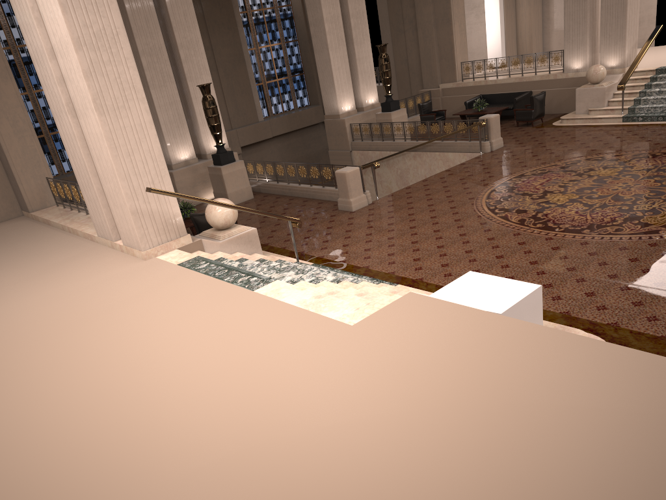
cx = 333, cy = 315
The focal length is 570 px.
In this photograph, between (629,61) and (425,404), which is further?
(629,61)

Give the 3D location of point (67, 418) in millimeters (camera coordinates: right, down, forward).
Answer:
(-2065, 795, 4454)

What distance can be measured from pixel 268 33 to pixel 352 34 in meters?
7.72

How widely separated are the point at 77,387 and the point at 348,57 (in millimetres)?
15696

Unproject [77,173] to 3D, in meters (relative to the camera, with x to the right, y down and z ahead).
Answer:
(-3.82, -2.12, 8.54)

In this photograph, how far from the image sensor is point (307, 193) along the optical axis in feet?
43.7

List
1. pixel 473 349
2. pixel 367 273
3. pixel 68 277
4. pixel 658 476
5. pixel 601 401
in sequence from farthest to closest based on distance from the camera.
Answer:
pixel 367 273 → pixel 68 277 → pixel 473 349 → pixel 601 401 → pixel 658 476

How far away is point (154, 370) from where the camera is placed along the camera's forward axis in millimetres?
4914

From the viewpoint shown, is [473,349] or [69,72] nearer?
[473,349]

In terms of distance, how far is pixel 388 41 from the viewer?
21.2 meters

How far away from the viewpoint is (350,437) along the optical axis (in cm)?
361

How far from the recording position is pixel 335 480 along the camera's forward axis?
3287 mm

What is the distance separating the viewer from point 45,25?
23.1 ft

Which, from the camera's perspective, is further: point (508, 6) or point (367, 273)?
point (508, 6)

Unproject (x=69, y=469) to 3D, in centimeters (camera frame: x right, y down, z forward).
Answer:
(-177, 103, 385)

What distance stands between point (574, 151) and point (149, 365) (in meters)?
11.3

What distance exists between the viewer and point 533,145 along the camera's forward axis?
553 inches

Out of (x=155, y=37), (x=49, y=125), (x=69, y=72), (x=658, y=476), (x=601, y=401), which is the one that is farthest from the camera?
(x=49, y=125)

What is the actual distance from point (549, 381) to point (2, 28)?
20.3 meters

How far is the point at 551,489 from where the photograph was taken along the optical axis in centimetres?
294

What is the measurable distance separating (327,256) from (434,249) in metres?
1.77

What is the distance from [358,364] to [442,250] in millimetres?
4900

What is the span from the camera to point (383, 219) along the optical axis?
1087 cm
